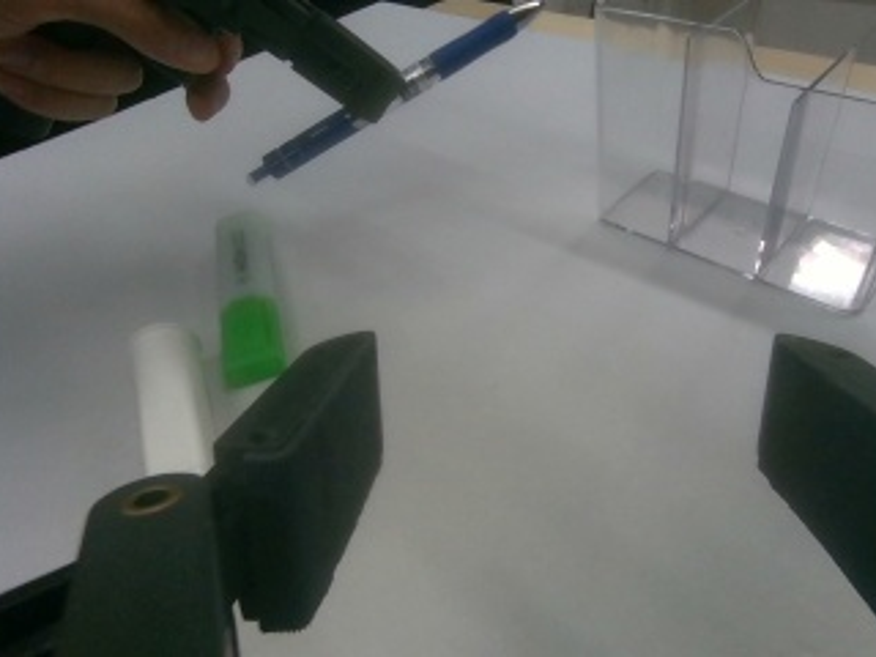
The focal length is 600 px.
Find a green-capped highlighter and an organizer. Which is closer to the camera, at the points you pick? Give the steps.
Green-capped highlighter: at (253, 357), depth ≈ 24.0 cm
Organizer: at (781, 102), depth ≈ 20.3 cm
Comparison: 20.3 < 24.0
Closer: organizer
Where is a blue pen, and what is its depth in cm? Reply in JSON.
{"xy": [455, 56], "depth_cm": 25.1}
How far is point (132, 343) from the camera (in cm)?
23.5
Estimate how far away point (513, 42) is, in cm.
48.7
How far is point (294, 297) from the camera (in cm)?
28.4
